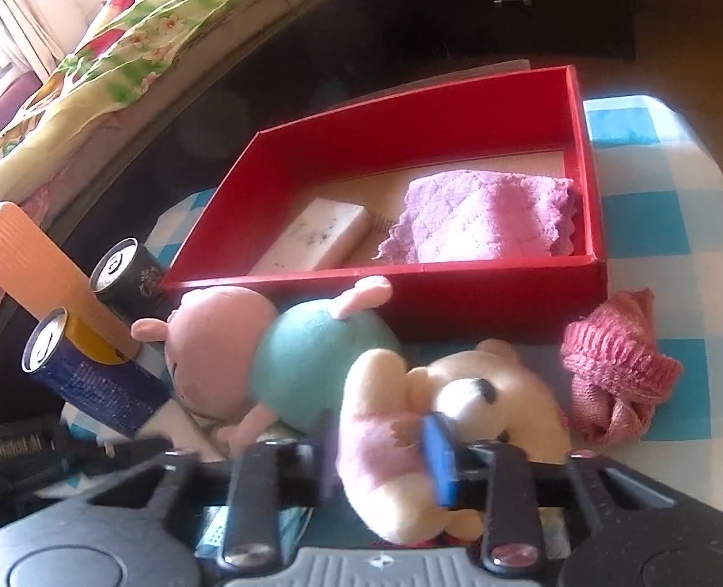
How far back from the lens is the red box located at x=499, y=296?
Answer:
Estimated at 207 mm.
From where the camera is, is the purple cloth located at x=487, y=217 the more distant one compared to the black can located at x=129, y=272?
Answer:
No.
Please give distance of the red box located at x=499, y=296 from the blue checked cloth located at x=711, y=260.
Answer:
Looks like 144 mm.
